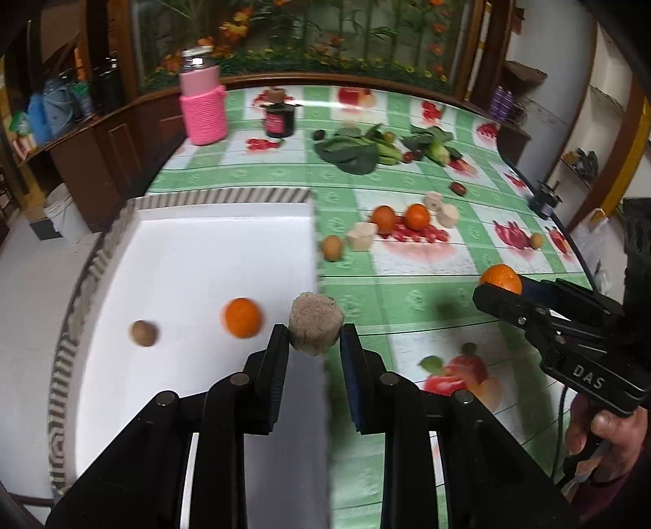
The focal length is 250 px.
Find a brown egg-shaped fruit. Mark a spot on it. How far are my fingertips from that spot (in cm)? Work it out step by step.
Where the fingertips would meet: pixel (313, 332), depth ~ 13.1 cm
Brown egg-shaped fruit: pixel (332, 247), depth ~ 23.0 cm
Ahead = object depth - fingertip depth = 23.0 - 13.1 = 9.9 cm
Right of the fingertips ~ 1.7 cm
Down from the fingertips ~ -5.2 cm
Distance = sqrt(ahead**2 + right**2 + down**2) = sqrt(9.9**2 + 1.7**2 + (-5.2)**2) = 11.3 cm
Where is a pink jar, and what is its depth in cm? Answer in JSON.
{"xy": [202, 102], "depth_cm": 31.7}
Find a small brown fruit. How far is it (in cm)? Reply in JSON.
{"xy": [143, 333], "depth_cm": 16.3}
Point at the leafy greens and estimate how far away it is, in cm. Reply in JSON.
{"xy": [354, 151], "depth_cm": 34.6}
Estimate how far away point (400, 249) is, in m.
0.260
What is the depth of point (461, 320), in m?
0.210
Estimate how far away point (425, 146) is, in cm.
39.5
